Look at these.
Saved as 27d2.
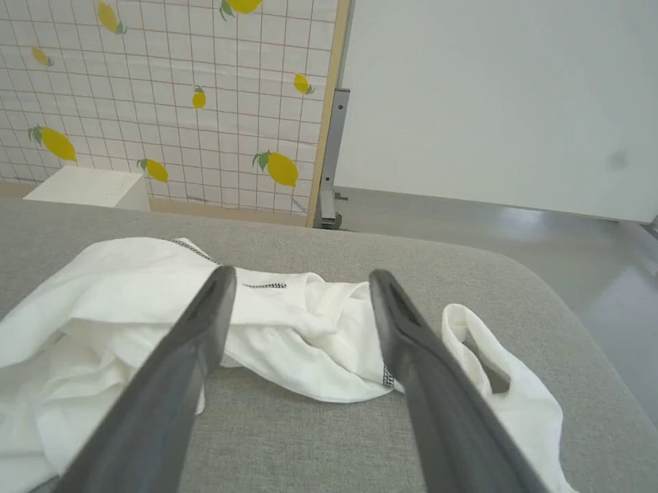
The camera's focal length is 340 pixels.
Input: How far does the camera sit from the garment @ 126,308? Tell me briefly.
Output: 0.181 metres, roughly.
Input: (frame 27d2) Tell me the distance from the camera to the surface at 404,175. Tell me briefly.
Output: 1.066 metres.
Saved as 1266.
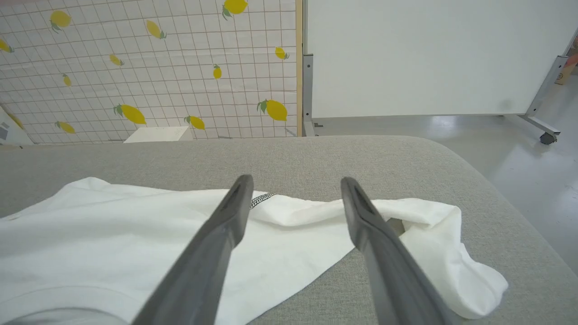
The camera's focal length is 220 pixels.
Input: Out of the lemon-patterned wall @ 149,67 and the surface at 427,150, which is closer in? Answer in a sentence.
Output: The closer one is the surface at 427,150.
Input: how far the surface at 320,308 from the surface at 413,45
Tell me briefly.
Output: Close to 1.036 metres.
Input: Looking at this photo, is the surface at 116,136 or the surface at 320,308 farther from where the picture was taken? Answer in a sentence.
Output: The surface at 116,136 lies farther out.
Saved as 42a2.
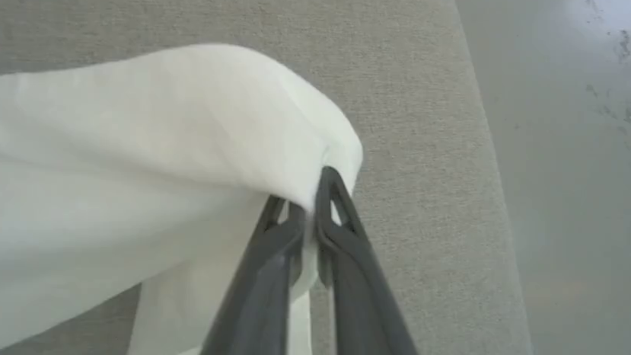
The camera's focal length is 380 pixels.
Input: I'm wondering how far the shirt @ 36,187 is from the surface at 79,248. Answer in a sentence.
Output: I'd say 0.031 metres.
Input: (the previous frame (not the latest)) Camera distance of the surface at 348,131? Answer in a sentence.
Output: It's 1.084 metres away.
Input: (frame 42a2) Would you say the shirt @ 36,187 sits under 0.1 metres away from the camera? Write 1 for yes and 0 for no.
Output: 0
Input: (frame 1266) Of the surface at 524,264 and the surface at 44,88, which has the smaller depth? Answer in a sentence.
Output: The surface at 524,264 is nearer the lens.
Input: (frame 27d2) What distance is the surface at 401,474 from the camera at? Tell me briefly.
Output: Depth: 0.214 metres.
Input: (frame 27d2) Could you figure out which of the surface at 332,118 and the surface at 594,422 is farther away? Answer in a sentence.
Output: The surface at 332,118 is deeper.
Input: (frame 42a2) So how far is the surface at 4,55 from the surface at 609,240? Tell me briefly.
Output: About 0.958 metres apart.
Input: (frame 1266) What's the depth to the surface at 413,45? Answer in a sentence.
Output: That's 0.884 metres.
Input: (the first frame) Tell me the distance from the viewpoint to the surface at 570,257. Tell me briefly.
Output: Around 1.113 metres.
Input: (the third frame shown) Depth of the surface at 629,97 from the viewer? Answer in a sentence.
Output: The surface at 629,97 sits about 0.847 metres away.
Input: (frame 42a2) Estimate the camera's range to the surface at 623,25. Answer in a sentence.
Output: The depth is 0.882 metres.
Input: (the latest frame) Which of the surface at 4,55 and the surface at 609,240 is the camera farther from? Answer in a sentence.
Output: That's the surface at 609,240.
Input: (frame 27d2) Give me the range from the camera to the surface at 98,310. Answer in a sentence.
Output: That's 0.174 metres.
